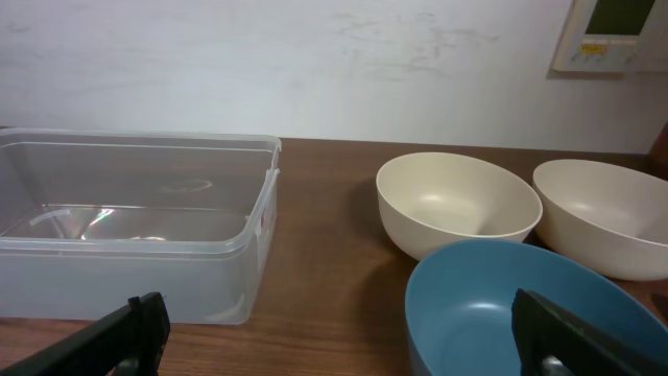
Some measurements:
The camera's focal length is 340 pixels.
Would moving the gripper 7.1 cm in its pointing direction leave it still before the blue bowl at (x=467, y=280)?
yes

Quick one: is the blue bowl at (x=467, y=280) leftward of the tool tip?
no

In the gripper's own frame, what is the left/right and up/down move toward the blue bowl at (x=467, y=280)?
11.5 cm right and 12.1 cm down

